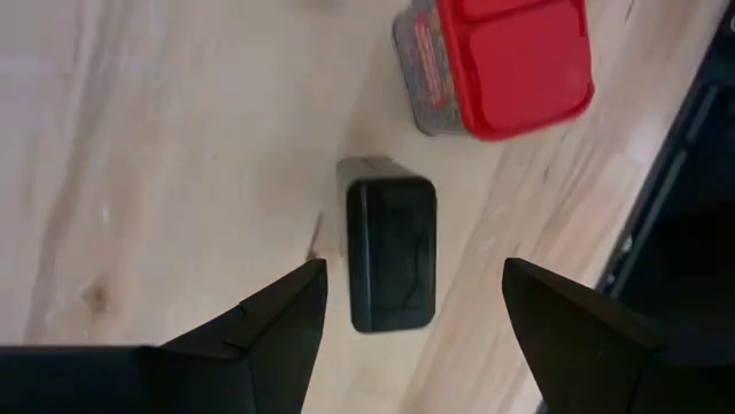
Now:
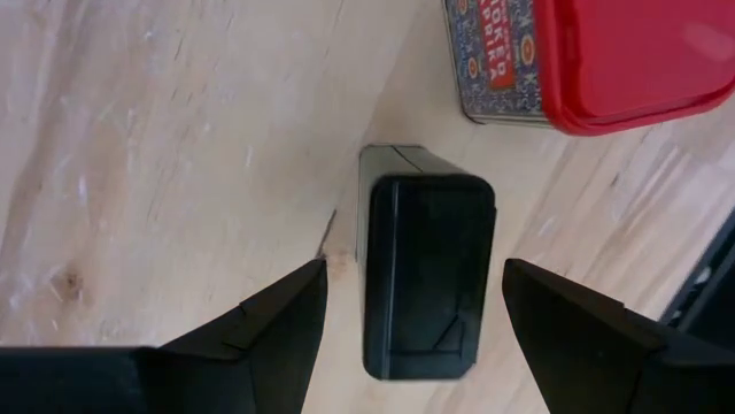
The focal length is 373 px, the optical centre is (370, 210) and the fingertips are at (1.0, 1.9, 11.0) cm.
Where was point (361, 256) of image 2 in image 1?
[344, 249]
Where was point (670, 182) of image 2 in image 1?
[590, 169]
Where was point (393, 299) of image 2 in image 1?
[369, 270]
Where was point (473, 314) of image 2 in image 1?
[429, 277]
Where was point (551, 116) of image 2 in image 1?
[470, 131]
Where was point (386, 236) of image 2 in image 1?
[359, 225]
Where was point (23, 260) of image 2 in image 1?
[56, 282]
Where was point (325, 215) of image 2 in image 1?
[312, 220]
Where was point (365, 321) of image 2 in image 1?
[351, 293]
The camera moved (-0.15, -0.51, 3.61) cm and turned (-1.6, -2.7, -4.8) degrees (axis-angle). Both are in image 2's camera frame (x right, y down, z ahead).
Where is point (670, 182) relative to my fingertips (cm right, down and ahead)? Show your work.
Same point in image 1: (590, 169)
Lens distortion: small
With the camera's turn undone = (590, 169) rotated by (1.6, 2.7, 4.8) degrees = (618, 177)
Disparity in x = 618 - 670 = -52 px
Pixels from centre = 618 - 370 = 248 px
Depth = (focal length * move right - pixels from centre * move ahead) / disparity = (373 * (-0.15) - 248 * 3.61) / (-52) = (-55.95 - 895.28) / (-52) = -951.23 / (-52) = 18.3 cm
Right of the camera: about 14.9 cm
Down from the camera: about -1.4 cm
Offset = (right, down, depth) - fingertips = (14.9, -1.4, 18.3) - (1.0, 1.9, 11.0) = (13.9, -3.3, 7.3) cm
Would closing now pinch that exact spot? no
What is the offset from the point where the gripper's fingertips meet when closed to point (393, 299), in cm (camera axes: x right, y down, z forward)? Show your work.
Same point in image 1: (369, 270)
Lens distortion: small
With the camera's turn undone = (369, 270) rotated by (1.6, 2.7, 4.8) degrees = (382, 260)
Disparity in y = 260 - 299 = -39 px
Pixels from centre = 260 - 210 = 50 px
Depth = (focal length * move down - pixels from centre * move ahead) / disparity = (373 * (-0.51) - 50 * 3.61) / (-39) = (-190.23 - 180.5) / (-39) = -370.73 / (-39) = 9.5 cm
Right of the camera = (x - centre x) * depth / focal length = (393 - 370) * 9.5 / 373 = 0.6 cm
Down from the camera = (y - centre y) * depth / focal length = (299 - 210) * 9.5 / 373 = 2.3 cm
Offset = (right, down, depth) - fingertips = (0.6, 2.3, 9.5) - (1.0, 1.9, 11.0) = (-0.4, 0.4, -1.5) cm
Would closing now pinch that exact spot? yes
